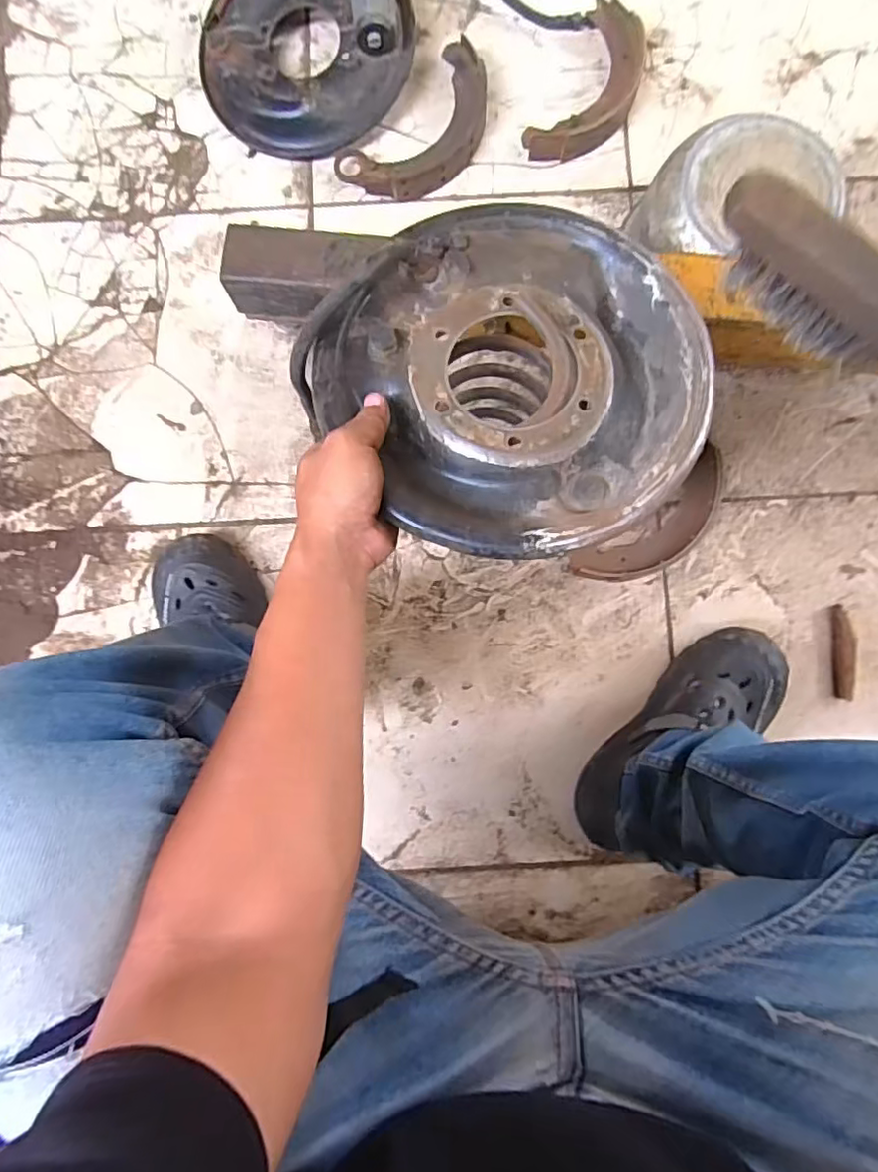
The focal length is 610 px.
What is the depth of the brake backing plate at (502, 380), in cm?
42.1
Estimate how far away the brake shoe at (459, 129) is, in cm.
76.7
